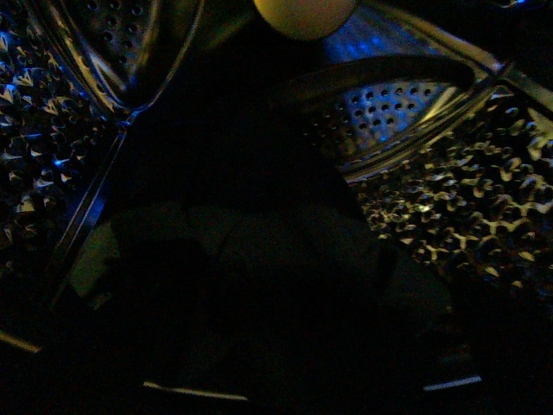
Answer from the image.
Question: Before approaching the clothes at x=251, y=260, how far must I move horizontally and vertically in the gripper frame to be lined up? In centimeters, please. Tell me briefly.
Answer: Shift 3 cm left and 7 cm down.

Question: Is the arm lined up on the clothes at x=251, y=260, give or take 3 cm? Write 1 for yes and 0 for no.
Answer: 0

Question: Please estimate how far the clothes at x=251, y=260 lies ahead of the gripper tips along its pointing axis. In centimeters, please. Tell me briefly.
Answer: 10 cm in the pointing direction.

